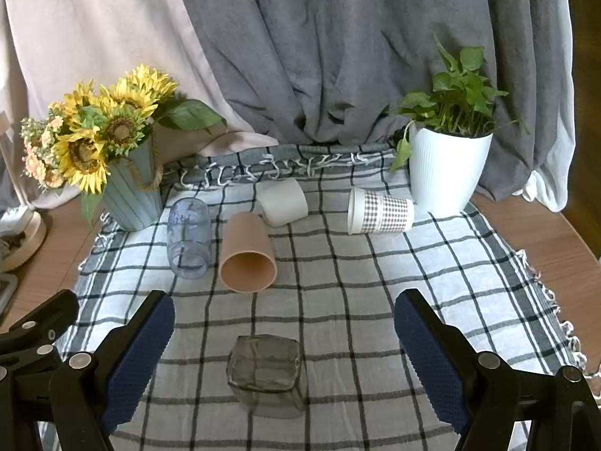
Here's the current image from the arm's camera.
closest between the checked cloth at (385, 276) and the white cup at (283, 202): checked cloth
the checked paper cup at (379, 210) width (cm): 6.0
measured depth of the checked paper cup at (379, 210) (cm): 44.9
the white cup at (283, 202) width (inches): 2.8
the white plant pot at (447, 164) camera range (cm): 43.3
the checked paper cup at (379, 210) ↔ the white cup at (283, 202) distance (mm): 145
